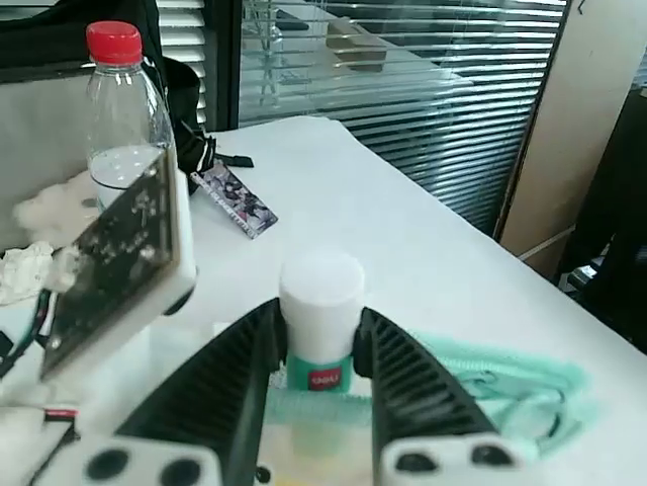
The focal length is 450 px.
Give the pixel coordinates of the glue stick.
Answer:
[321,294]

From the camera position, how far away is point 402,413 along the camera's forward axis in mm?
90

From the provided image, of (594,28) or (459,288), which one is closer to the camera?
(459,288)

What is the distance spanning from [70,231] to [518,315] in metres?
0.433

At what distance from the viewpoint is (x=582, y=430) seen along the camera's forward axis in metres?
0.373

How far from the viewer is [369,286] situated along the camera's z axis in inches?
18.12

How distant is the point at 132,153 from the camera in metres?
0.330

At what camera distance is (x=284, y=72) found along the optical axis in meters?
0.737

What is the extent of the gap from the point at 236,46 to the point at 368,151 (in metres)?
0.239

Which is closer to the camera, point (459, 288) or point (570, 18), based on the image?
point (459, 288)

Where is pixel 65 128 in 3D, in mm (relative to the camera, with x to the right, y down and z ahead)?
(-219, -94, 375)

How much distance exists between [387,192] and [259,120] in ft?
0.907

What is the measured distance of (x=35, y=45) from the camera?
364mm

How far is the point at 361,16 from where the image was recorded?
2.498 feet

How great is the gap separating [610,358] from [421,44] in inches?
25.83

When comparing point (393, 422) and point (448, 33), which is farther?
point (448, 33)

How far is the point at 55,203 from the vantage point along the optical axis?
400 millimetres

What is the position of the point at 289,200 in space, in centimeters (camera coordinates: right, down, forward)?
(-5.2, -5.1, 54.9)
